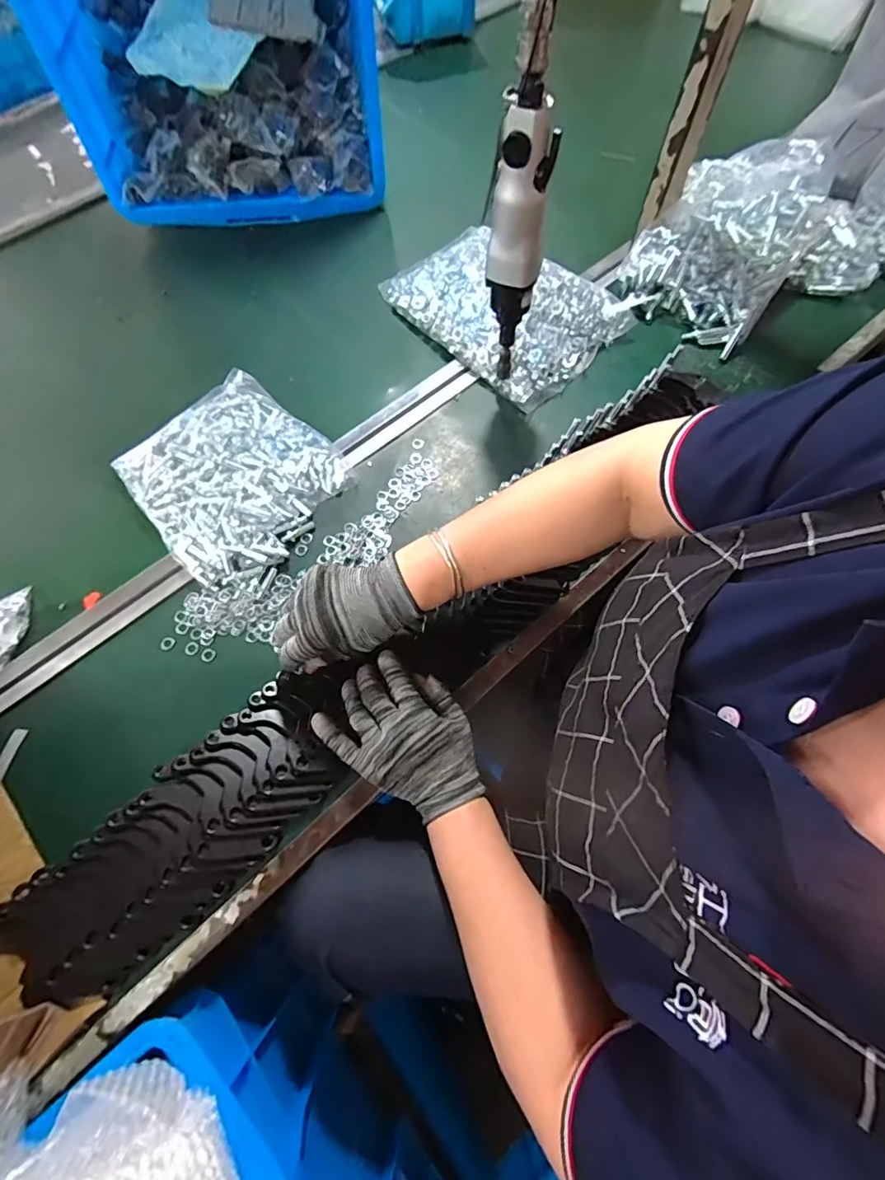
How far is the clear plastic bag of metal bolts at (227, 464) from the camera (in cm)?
55.0
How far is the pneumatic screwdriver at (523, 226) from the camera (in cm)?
47.4
